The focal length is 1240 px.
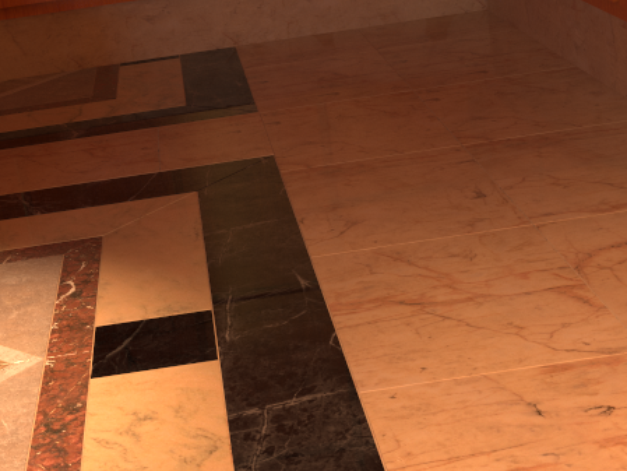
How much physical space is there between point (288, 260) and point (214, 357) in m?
0.47

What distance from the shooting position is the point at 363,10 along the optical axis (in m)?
5.03

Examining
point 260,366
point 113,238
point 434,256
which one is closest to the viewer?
point 260,366

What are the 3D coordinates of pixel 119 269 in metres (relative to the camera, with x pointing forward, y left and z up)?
(2.81, 0.44, -0.08)

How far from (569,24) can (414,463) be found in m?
2.50

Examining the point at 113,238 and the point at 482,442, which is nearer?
the point at 482,442

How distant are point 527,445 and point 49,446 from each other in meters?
0.79

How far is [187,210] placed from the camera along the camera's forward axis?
3.14 m

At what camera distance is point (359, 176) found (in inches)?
128

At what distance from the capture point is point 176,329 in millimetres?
2462

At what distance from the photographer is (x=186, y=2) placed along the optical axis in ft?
16.1

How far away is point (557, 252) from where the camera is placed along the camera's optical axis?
104 inches

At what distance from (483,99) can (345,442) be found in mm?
2021

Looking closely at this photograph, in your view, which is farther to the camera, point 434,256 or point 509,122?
point 509,122

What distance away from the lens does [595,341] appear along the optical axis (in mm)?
2225

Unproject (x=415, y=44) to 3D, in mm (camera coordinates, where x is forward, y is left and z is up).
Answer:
(4650, -377, 713)

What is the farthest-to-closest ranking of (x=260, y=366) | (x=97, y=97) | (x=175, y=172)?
1. (x=97, y=97)
2. (x=175, y=172)
3. (x=260, y=366)

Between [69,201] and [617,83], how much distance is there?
1.64m

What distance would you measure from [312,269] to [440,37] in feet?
7.35

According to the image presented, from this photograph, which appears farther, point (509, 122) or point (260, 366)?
point (509, 122)

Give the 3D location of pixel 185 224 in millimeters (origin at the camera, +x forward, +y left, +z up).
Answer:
(3045, 318, 28)

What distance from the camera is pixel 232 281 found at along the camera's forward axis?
2.66m

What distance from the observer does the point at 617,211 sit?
2807 millimetres
